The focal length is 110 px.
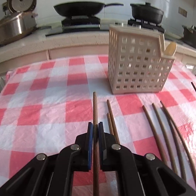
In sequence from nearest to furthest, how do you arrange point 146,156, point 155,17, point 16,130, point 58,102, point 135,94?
point 146,156, point 16,130, point 58,102, point 135,94, point 155,17

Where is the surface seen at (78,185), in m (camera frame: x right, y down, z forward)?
(-0.028, 0.124, 0.119)

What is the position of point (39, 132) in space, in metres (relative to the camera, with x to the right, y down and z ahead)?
(-0.109, 0.064, 0.179)

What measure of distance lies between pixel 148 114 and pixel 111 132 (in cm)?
9.2

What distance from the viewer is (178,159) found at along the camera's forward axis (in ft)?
0.449

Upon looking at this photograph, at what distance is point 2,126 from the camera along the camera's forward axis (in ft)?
0.579

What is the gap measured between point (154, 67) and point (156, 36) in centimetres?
7.1

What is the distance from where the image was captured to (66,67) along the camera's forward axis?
352 mm

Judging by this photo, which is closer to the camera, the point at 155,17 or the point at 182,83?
the point at 182,83

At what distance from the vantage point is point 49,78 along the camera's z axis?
30.6 cm

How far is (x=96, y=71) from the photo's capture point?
335mm

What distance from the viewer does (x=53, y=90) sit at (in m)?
0.266

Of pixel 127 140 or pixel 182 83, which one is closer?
pixel 127 140

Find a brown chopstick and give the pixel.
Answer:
(95,106)

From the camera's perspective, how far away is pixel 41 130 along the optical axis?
18.2 centimetres

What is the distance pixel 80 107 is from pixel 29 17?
707mm

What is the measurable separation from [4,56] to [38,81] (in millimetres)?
248

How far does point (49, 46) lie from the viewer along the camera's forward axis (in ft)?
1.145
